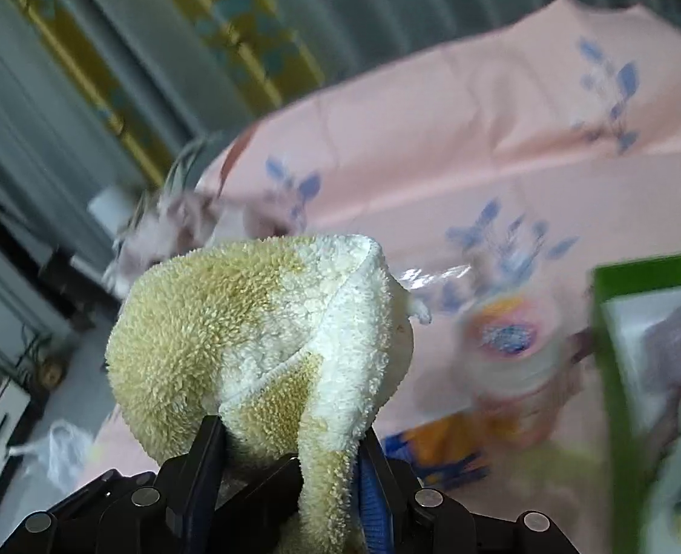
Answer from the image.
[INFO] sensor-to-point at x=185, y=322 distance: 4 inches.
[INFO] the point at x=185, y=322–the point at x=11, y=275 distance: 102 inches.
[INFO] nearer item, the point at x=256, y=34 vs the point at x=11, y=275: The point at x=256, y=34.
[INFO] nearer item, the point at x=236, y=522 vs the point at x=130, y=283: The point at x=236, y=522.
[INFO] lens-to-point at x=153, y=128 distance: 40 inches.
[INFO] the point at x=443, y=214 observed depth: 20 inches.
[INFO] the point at x=256, y=34 to the point at x=443, y=214 dist: 30 inches.
